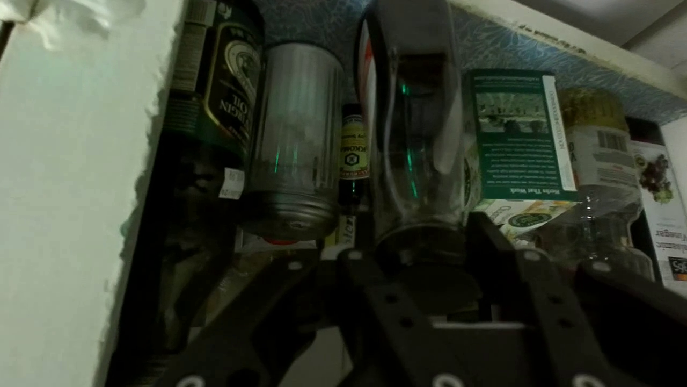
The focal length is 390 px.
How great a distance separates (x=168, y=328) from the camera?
0.182m

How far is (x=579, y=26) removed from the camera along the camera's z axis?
39.6cm

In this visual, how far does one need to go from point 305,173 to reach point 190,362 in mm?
185

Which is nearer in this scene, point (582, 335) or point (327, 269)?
point (582, 335)

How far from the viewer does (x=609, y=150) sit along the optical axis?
1.002 ft

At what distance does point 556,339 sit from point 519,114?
250mm

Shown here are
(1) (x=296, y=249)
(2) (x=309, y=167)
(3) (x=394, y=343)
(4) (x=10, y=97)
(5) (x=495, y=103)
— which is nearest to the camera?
(3) (x=394, y=343)

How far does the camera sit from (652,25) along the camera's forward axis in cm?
39.1

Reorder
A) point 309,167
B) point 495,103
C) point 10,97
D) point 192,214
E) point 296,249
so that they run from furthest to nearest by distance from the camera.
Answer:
1. point 296,249
2. point 495,103
3. point 309,167
4. point 192,214
5. point 10,97

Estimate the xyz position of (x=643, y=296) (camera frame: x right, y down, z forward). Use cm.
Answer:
(7.8, 2.7, 10.4)

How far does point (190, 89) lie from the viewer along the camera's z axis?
207 millimetres

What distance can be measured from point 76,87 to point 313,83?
17.5 cm

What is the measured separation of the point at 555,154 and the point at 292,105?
19.3cm

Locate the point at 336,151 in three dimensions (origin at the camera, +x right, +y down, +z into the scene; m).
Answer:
(-0.007, -0.032, 0.288)

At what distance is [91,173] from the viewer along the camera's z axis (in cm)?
12.1

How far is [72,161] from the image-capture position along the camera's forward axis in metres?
0.120

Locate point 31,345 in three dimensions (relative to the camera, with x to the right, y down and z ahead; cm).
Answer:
(-8.3, 4.0, 10.4)

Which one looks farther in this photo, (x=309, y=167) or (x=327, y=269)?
(x=309, y=167)

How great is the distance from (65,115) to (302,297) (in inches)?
3.67

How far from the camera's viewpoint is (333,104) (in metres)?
0.292

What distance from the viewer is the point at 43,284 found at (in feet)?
0.357

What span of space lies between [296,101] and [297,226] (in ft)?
0.288

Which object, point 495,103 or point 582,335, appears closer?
point 582,335
